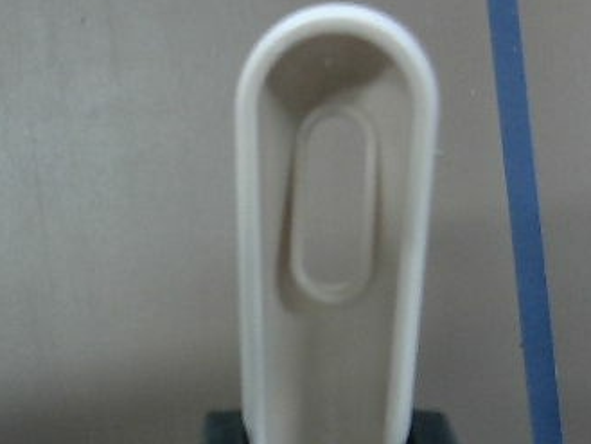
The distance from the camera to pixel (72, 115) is 11.0 inches.
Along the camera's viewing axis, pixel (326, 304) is 6.4 inches out.
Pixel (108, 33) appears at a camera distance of 11.0 inches.
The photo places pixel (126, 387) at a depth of 10.9 inches.
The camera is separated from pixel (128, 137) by 11.0 inches.
